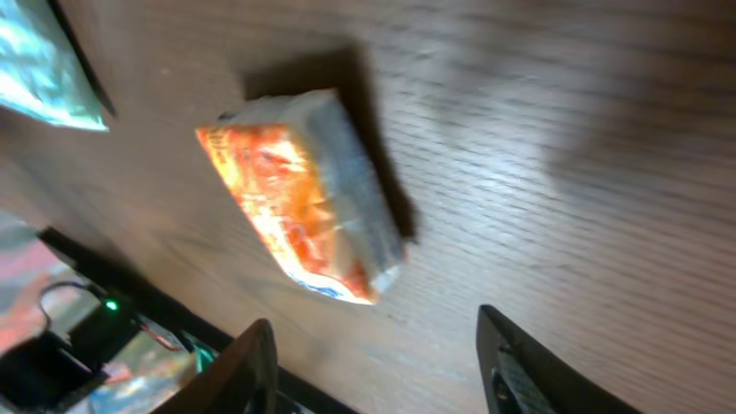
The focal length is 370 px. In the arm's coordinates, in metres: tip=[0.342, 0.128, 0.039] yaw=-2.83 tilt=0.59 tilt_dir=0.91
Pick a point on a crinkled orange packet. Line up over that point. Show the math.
Crinkled orange packet: at (300, 205)
Going straight down, the gripper lands at: (439, 214)
Offset right in the picture ≈ -0.036 m
Offset up in the picture ≈ 0.013 m
Picture right, in the arm's axes = (cos(yaw), sin(yaw)) = (cos(-2.83), sin(-2.83)) = (-0.952, -0.307)
Picture up, in the arm's axes = (-sin(yaw), cos(yaw)) = (0.307, -0.952)
Move = offset right × picture right + offset up × picture up = -0.036 × (-0.952, -0.307) + 0.013 × (0.307, -0.952) = (0.038, -0.001) m
Target = tip + move = (0.342, 0.128) + (0.038, -0.001) = (0.380, 0.127) m
Distance to move = √(0.038² + (-0.001)²) = 0.038 m
Lined up before the move (within 0.02 m)? 0.038 ≥ 0.02, so no
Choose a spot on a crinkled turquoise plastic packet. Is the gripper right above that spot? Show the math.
Crinkled turquoise plastic packet: at (47, 92)
Going straight down, the gripper lands at: (439, 214)
Offset right in the picture ≈ -0.188 m
Offset up in the picture ≈ 0.012 m
Picture right, in the arm's axes = (cos(yaw), sin(yaw)) = (cos(-2.83), sin(-2.83)) = (-0.952, -0.307)
Picture up, in the arm's axes = (-sin(yaw), cos(yaw)) = (0.307, -0.952)
Move = offset right × picture right + offset up × picture up = -0.188 × (-0.952, -0.307) + 0.012 × (0.307, -0.952) = (0.183, 0.046) m
Target = tip + move = (0.342, 0.128) + (0.183, 0.046) = (0.525, 0.174) m
Distance to move = √(0.183² + 0.046²) = 0.189 m
Lined up (within 0.02 m)? 0.189 ≥ 0.02, so no
